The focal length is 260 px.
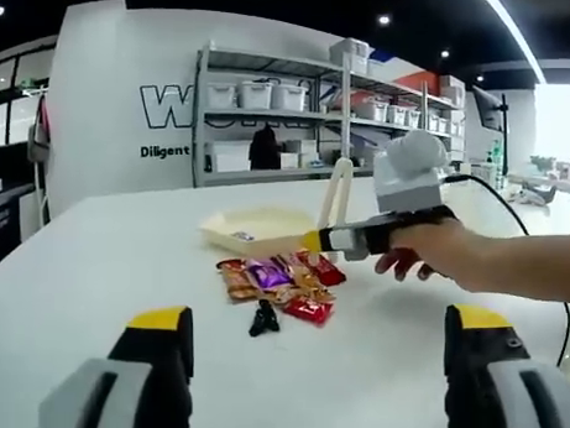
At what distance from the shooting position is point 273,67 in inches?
97.59

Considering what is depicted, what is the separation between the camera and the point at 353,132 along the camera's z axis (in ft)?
9.885

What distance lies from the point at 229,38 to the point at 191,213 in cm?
260.2

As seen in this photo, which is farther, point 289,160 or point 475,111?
point 475,111

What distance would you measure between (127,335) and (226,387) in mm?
117

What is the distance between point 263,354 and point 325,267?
15.9 centimetres

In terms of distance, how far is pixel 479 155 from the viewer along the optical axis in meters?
3.915

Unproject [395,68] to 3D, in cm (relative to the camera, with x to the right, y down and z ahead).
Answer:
(170.2, -230.4, 341.0)

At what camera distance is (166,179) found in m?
2.461

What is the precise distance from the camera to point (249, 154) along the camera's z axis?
8.300 ft

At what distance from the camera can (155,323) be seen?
9.1cm

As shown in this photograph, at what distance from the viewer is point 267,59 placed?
2.207 m

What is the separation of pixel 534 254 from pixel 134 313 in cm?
39.0

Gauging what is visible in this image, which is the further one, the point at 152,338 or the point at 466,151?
the point at 466,151

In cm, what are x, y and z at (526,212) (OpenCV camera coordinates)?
(78.9, 1.3, 58.8)

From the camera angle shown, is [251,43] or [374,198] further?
[251,43]

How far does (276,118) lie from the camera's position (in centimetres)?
266.7
